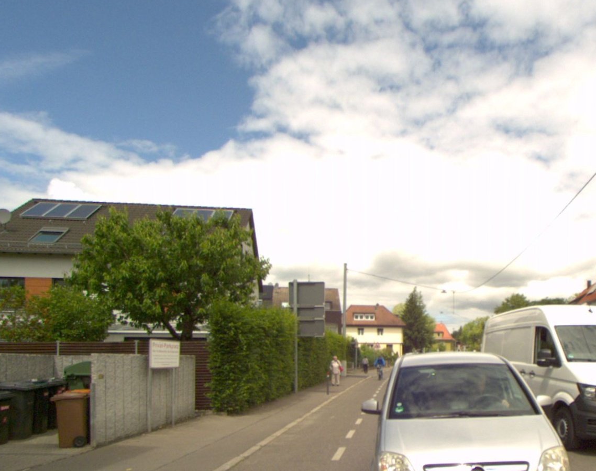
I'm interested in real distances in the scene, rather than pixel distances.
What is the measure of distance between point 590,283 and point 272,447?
7674 cm

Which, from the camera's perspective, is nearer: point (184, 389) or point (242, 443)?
point (242, 443)

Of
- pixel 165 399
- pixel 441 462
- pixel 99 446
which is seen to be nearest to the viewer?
pixel 441 462

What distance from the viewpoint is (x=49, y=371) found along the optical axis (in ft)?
42.6

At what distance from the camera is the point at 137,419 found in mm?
9850

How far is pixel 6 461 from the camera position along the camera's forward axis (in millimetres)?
8169

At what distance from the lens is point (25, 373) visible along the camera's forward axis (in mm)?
11516

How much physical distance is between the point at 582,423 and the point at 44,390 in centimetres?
1021

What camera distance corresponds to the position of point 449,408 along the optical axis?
5707 millimetres

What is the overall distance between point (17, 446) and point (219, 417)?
14.3 feet

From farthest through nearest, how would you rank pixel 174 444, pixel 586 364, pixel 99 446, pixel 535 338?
pixel 174 444, pixel 99 446, pixel 535 338, pixel 586 364

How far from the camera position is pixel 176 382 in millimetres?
11429

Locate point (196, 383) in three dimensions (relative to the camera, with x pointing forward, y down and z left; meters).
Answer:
(13.06, 3.97, 2.68)

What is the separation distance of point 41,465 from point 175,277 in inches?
249

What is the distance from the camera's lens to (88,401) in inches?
337

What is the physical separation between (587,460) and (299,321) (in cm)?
1378

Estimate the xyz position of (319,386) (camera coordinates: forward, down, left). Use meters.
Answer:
(24.10, 7.71, -1.07)

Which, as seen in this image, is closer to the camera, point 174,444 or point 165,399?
point 174,444

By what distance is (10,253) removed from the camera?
26.9m

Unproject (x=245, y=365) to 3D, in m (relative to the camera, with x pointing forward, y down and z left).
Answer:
(12.73, 3.42, 1.35)

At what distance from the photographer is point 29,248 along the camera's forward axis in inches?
1053

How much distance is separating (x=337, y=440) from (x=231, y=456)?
2261 millimetres

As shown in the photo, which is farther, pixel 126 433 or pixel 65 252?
pixel 65 252
